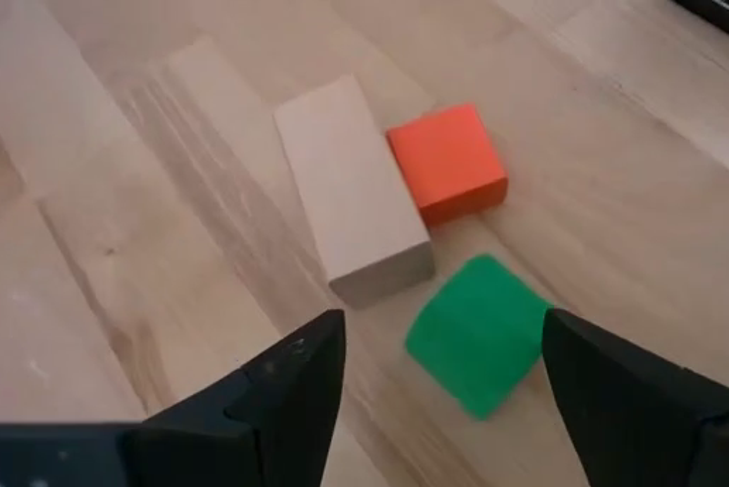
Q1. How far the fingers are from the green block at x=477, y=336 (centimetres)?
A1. 0.9 centimetres

